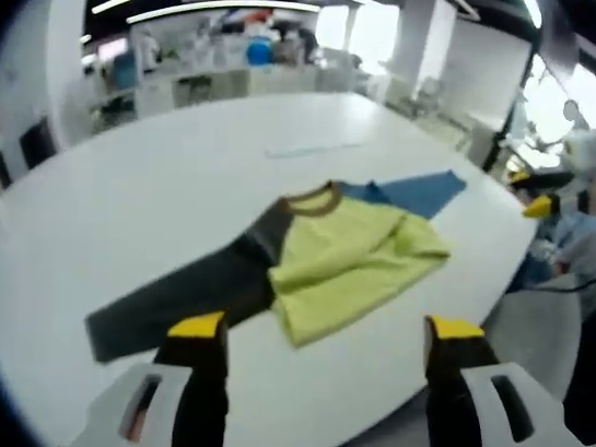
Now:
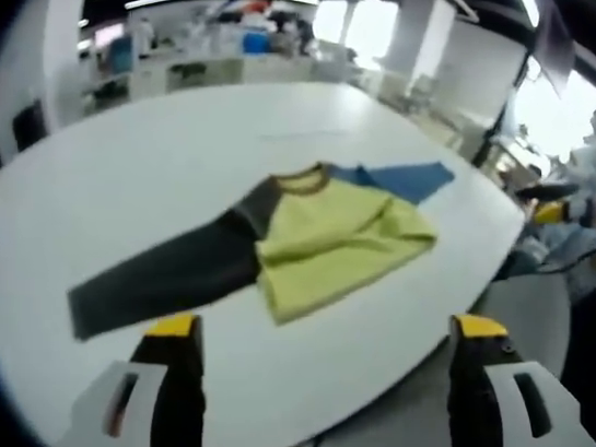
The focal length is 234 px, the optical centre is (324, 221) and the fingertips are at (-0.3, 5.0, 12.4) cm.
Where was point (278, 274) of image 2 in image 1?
[293, 300]
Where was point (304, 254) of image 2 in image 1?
[318, 277]
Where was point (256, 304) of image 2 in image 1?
[273, 329]
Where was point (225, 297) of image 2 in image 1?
[243, 322]
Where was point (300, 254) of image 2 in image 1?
[314, 278]
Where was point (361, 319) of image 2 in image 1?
[375, 340]
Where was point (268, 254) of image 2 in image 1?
[282, 280]
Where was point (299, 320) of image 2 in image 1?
[315, 344]
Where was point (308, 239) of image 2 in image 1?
[322, 262]
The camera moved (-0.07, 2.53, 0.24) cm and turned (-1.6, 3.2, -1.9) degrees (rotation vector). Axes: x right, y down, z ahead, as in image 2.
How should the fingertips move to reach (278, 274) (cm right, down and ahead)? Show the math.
Match in image 1: (293, 300)
Lens distortion: too large to triangulate
Depth by eye ≈ 29.8 cm
Right of the camera ≈ -6.0 cm
Down from the camera ≈ 7.1 cm
Offset = (right, down, depth) − fingertips = (-6.0, 7.1, 29.8) − (-0.3, 5.0, 12.4) = (-5.7, 2.1, 17.4) cm
Between the fingers? no
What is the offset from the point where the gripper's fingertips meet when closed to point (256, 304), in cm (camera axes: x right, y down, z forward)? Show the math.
Match in image 1: (273, 329)
Lens distortion: too large to triangulate
Depth by eye ≈ 26.7 cm
Right of the camera ≈ -8.4 cm
Down from the camera ≈ 10.3 cm
Offset = (right, down, depth) − fingertips = (-8.4, 10.3, 26.7) − (-0.3, 5.0, 12.4) = (-8.1, 5.3, 14.3) cm
Between the fingers? no
